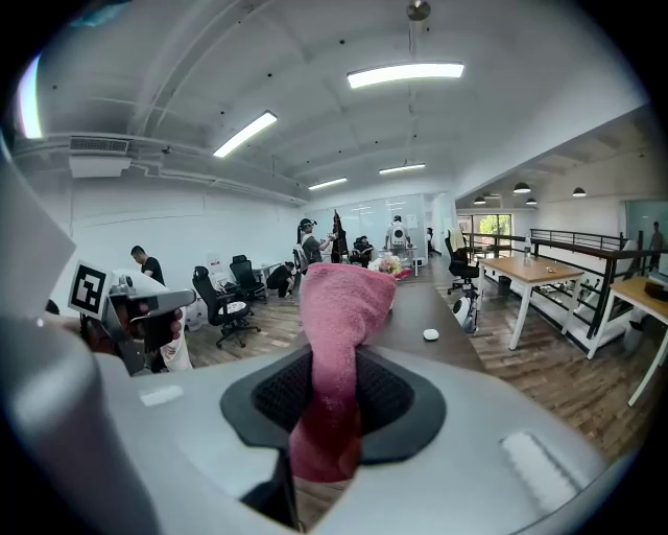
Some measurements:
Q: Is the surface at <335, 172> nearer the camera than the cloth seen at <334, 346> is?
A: No
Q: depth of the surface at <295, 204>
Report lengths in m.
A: 5.39 m
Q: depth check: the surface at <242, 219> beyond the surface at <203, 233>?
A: Yes
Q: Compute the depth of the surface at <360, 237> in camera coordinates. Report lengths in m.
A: 5.12 m
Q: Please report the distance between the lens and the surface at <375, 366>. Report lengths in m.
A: 0.08 m
